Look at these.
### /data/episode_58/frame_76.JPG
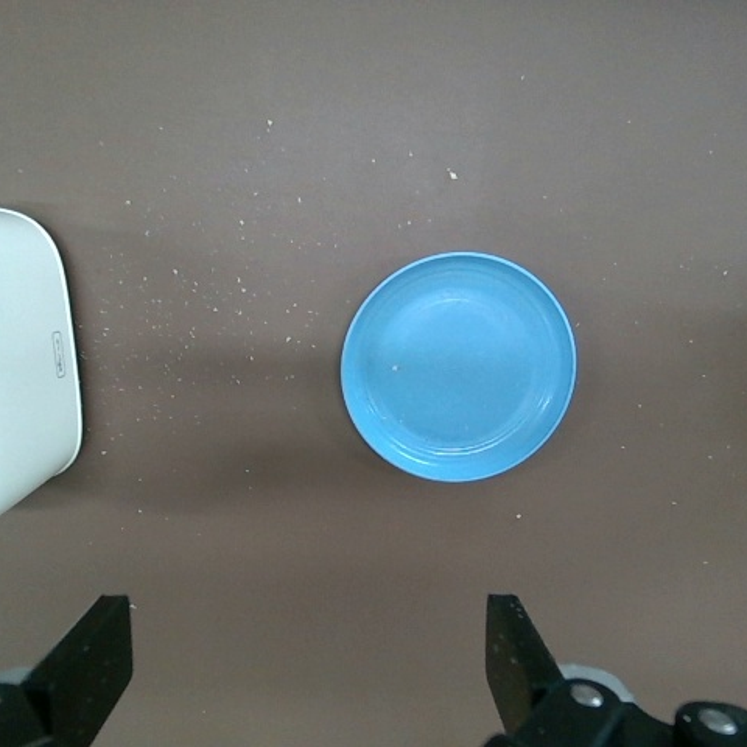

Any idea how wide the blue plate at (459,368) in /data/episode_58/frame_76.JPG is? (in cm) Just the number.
20.0
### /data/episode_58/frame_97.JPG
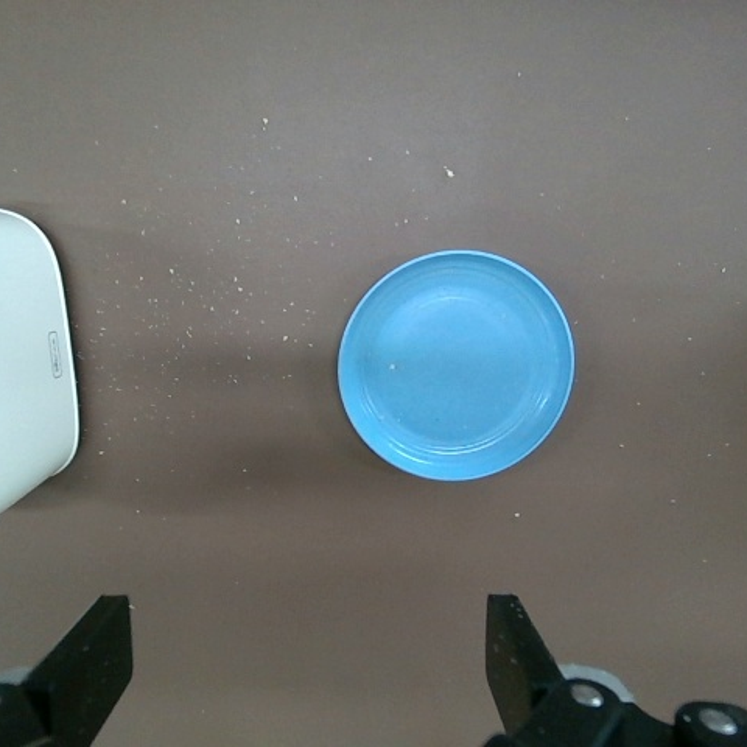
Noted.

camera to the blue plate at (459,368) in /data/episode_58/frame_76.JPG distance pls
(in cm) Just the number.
52.6
